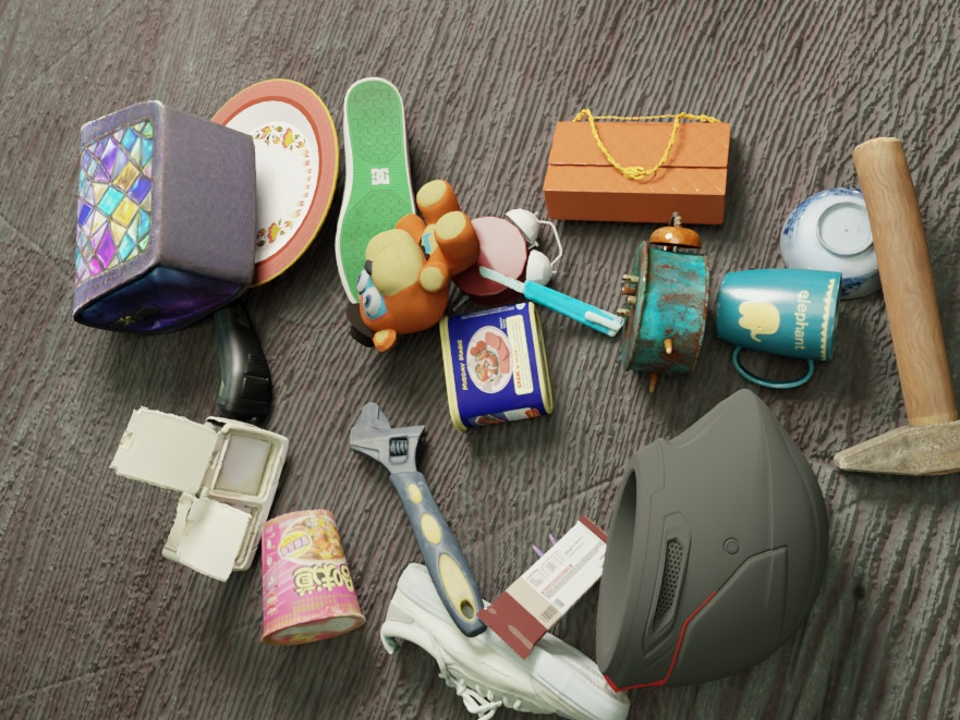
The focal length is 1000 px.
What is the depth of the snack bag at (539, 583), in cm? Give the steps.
Endpoints: (498, 636), (604, 532)
True size ≈ 13.3 cm
Apparent size = √((604 - 498)² + (636 - 532)²) = 148 px
Depth = focal length × true size / apparent size = 1000 × 13.3 / 148 = 89.9 cm
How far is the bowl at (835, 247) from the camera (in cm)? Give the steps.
Endpoints: (842, 187), (843, 299)
True size ≈ 10.5 cm
Apparent size = √((843 - 842)² + (299 - 187)²) = 112 px
Depth = focal length × true size / apparent size = 1000 × 10.5 / 112 = 93.8 cm
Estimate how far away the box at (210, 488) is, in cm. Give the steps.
Endpoints: (109, 464), (268, 518)
True size ≈ 15.3 cm
Apparent size = √((268 - 109)² + (518 - 464)²) = 168 px
Depth = focal length × true size / apparent size = 1000 × 15.3 / 168 = 91.1 cm
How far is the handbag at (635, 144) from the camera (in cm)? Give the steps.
Endpoints: (544, 173), (727, 176)
True size ≈ 18.0 cm
Apparent size = √((727 - 544)² + (176 - 173)²) = 183 px
Depth = focal length × true size / apparent size = 1000 × 18.0 / 183 = 98.4 cm
